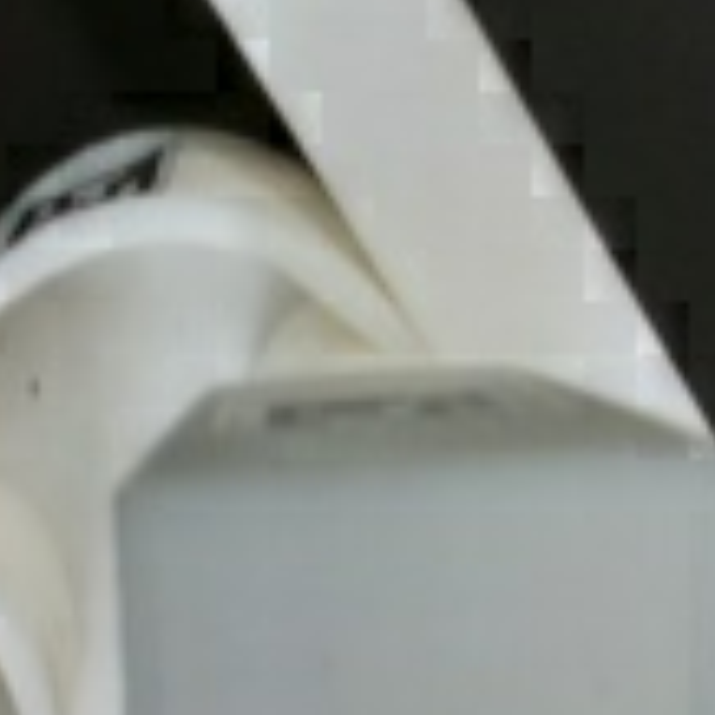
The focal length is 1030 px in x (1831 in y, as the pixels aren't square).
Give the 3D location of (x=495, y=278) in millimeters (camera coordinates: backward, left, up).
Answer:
(-132, -18, 6)

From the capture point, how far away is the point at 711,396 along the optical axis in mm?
170

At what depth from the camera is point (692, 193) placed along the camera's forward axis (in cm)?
16.4

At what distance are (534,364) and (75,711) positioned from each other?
0.078m

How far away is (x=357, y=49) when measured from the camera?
12.6 cm

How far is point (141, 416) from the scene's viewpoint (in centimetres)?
15.4

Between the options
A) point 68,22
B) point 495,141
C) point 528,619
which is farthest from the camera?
point 68,22

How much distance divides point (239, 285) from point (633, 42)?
0.063m

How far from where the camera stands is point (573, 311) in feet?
0.438

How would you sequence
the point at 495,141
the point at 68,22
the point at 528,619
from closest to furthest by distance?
the point at 528,619 < the point at 495,141 < the point at 68,22

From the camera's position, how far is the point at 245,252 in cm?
13.6

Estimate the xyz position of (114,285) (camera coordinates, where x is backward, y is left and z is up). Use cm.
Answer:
(-15.0, 3.5, 0.6)

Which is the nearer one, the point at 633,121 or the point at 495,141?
the point at 495,141

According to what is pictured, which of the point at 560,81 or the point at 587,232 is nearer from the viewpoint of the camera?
the point at 587,232

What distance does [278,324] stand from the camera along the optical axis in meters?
0.153

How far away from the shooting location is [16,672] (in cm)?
14.2

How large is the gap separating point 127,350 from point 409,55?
0.052 metres

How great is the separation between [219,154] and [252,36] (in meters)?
0.026

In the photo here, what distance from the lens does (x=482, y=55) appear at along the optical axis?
127 millimetres

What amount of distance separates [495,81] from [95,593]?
76 mm

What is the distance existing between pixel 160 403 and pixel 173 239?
0.077ft

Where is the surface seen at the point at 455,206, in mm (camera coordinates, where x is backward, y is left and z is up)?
(-130, -12, 11)
